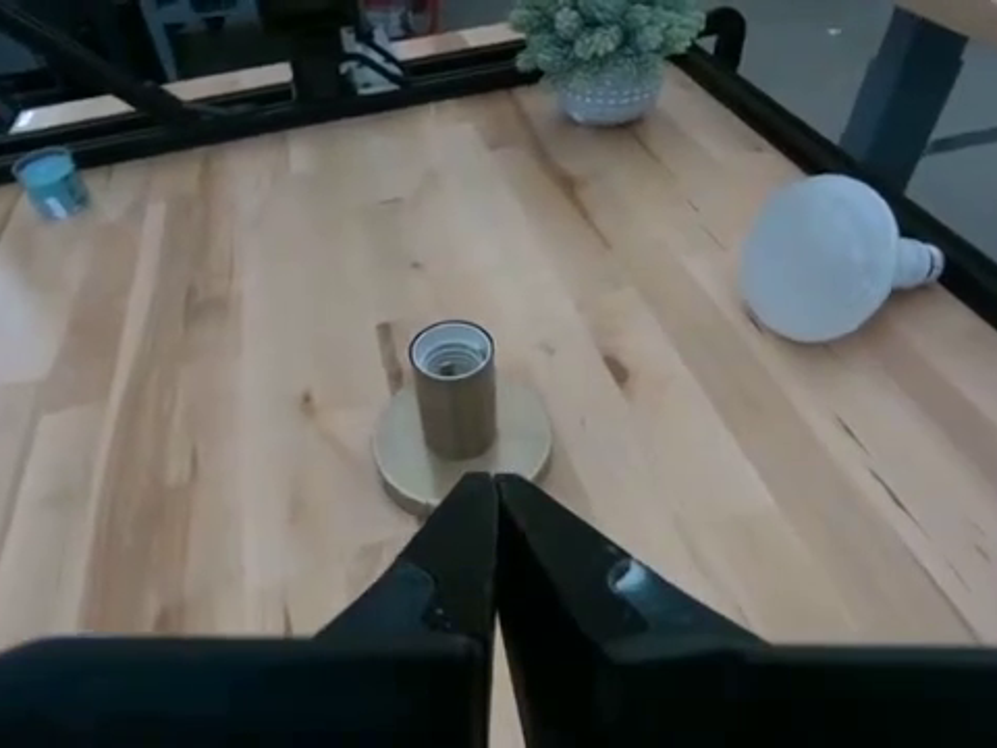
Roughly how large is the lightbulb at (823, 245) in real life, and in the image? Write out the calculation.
Real span ~ 8.6 cm
Endpoints: (787, 187), (868, 316)
Span in the image = sqrt((868 - 787)**2 + (316 - 187)**2) = 152 px
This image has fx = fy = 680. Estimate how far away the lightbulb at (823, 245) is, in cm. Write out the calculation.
Depth = focal length * real span / span in the image = 680 * 8.6 / 152 = 38.5 cm
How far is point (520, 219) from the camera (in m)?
0.515
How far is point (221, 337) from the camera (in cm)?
45.5
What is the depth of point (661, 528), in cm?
32.3
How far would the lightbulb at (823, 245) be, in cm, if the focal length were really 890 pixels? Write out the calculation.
Depth = focal length * real span / span in the image = 890 * 8.6 / 152 = 50.4 cm
